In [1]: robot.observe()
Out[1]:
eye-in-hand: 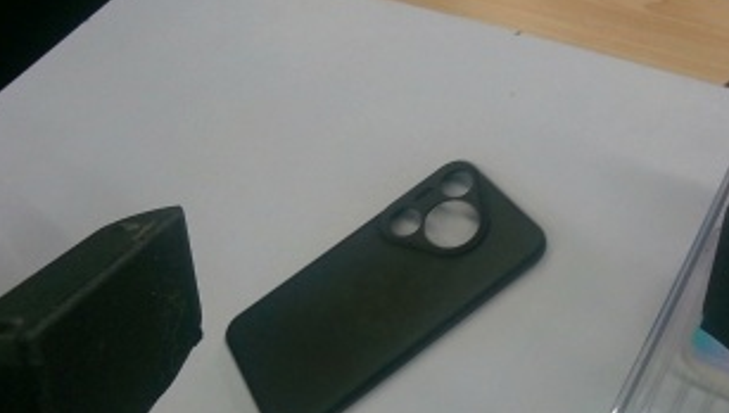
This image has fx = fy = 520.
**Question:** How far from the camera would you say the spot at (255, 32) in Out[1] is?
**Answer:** Somewhere near 44.0 cm.

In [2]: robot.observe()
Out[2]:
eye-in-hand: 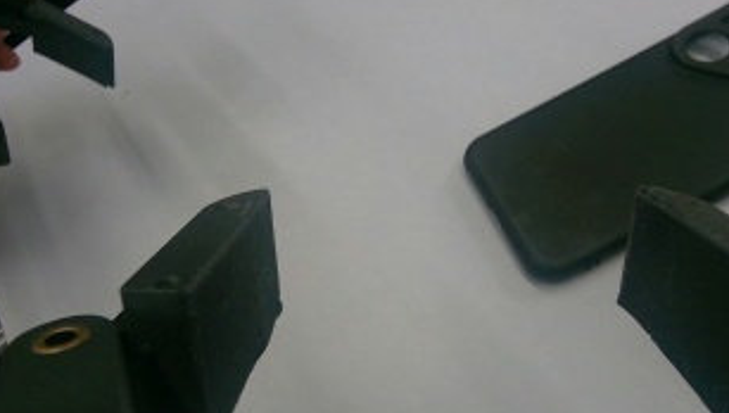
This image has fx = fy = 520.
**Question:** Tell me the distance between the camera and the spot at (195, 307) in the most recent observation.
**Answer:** 7.1 cm or so.

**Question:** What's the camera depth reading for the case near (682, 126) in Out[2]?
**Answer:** Close to 19.8 cm.

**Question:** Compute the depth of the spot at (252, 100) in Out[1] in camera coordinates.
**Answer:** I'd estimate 39.2 cm.

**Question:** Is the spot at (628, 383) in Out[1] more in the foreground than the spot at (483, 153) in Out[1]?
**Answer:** yep

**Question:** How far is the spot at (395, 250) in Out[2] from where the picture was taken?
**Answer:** 23.0 cm or so.

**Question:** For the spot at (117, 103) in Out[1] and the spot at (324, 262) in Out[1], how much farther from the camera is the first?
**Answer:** by 16.0 cm

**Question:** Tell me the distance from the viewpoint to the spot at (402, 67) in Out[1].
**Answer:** The depth is 36.3 cm.

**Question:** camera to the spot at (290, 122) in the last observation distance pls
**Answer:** 29.7 cm or so.

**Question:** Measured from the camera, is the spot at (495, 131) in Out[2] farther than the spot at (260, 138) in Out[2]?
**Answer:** nope

